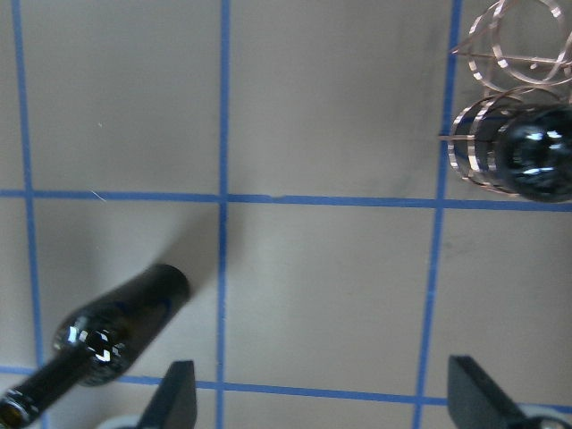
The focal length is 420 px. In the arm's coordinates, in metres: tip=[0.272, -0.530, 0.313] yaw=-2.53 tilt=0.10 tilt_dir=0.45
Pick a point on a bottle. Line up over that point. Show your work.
Bottle: at (100, 340)
Where the gripper would land: (325, 237)
Offset right in the image ≈ -0.182 m
Offset up in the image ≈ -0.058 m
Image right, in the arm's axes = (cos(yaw), sin(yaw)) = (cos(-2.53), sin(-2.53)) = (-0.819, -0.574)
Image up, in the arm's axes = (-sin(yaw), cos(yaw)) = (0.574, -0.819)
Move = offset right * image right + offset up * image up = -0.182 * (-0.819, -0.574) + (-0.058) * (0.574, -0.819) = (0.116, 0.152) m
Goal = tip + move = (0.272, -0.530) + (0.116, 0.152) = (0.388, -0.378) m
Length of the move = sqrt(0.116^2 + 0.152^2) = 0.191 m
Lined up before moving (within 0.02 m)? 0.191 >= 0.02, so no
